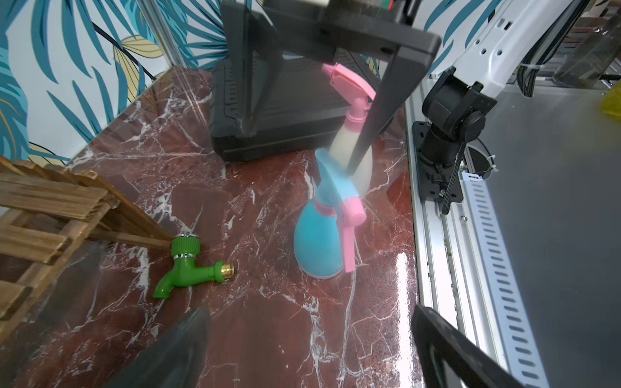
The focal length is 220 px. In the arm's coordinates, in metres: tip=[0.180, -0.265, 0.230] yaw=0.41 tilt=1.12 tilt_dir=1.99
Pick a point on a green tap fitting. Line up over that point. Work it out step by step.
Green tap fitting: at (186, 274)
Going straight down, the gripper lands at: (314, 351)
Offset right in the image ≈ -0.180 m
Offset up in the image ≈ 0.084 m
Image right, in the arm's axes = (cos(yaw), sin(yaw)) = (cos(0.41), sin(0.41)) = (0.917, 0.399)
Image up, in the arm's axes = (-sin(yaw), cos(yaw)) = (-0.399, 0.917)
Move = offset right * image right + offset up * image up = -0.180 * (0.917, 0.399) + 0.084 * (-0.399, 0.917) = (-0.199, 0.005) m
Goal = tip + move = (0.180, -0.265) + (-0.199, 0.005) = (-0.019, -0.260) m
Length of the move = sqrt((-0.199)^2 + 0.005^2) = 0.199 m
Lined up before moving (within 0.02 m)? 0.199 >= 0.02, so no
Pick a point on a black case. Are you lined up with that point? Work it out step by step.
Black case: at (300, 122)
Going straight down, the gripper lands at: (314, 351)
Offset right in the image ≈ -0.020 m
Offset up in the image ≈ 0.332 m
Image right, in the arm's axes = (cos(yaw), sin(yaw)) = (cos(0.41), sin(0.41)) = (0.917, 0.399)
Image up, in the arm's axes = (-sin(yaw), cos(yaw)) = (-0.399, 0.917)
Move = offset right * image right + offset up * image up = -0.020 * (0.917, 0.399) + 0.332 * (-0.399, 0.917) = (-0.151, 0.296) m
Goal = tip + move = (0.180, -0.265) + (-0.151, 0.296) = (0.029, 0.031) m
Length of the move = sqrt((-0.151)^2 + 0.296^2) = 0.332 m
Lined up (within 0.02 m)? 0.332 >= 0.02, so no
